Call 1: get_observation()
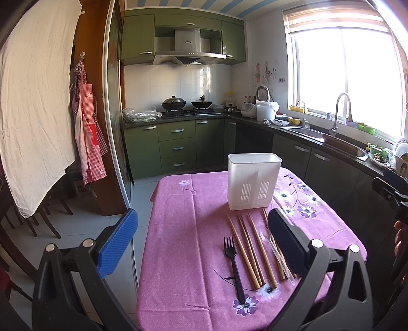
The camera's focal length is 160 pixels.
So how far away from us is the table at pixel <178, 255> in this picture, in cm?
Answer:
~31.3 centimeters.
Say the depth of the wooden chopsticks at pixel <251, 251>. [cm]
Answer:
~31.1 centimeters.
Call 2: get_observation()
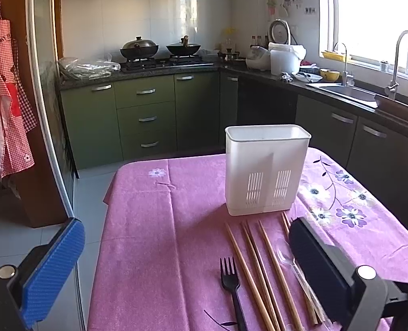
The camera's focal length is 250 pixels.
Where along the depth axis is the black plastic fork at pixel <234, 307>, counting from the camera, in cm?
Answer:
~29.2 centimeters.
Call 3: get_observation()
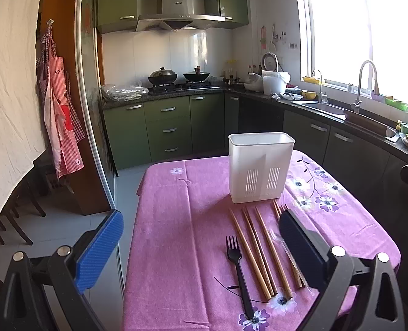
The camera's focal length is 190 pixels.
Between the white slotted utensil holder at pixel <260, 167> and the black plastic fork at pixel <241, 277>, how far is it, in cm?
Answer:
~23.2 centimeters.
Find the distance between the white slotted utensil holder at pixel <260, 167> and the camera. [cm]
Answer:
~40.0 centimeters.
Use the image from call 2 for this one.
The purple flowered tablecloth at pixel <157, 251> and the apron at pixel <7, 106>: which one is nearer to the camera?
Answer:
The purple flowered tablecloth.
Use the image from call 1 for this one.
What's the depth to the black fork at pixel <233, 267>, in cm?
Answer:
~27.6 centimeters.
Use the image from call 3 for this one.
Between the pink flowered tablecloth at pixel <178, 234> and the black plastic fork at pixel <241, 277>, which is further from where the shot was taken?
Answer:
The pink flowered tablecloth.
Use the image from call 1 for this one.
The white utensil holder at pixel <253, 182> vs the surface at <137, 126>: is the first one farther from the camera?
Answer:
No.
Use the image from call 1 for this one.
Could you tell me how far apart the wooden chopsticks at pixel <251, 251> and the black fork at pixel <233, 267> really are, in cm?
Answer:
~6.1 centimeters.
